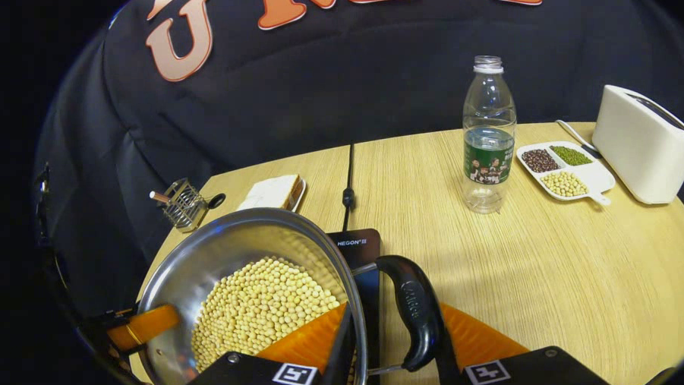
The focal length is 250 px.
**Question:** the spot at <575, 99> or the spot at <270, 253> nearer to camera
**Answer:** spot at <270, 253>

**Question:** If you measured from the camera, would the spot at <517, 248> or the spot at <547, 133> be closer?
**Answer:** spot at <517, 248>

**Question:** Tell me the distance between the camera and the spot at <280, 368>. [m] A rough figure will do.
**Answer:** 0.06

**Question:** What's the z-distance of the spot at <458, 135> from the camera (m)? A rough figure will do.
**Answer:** 0.47

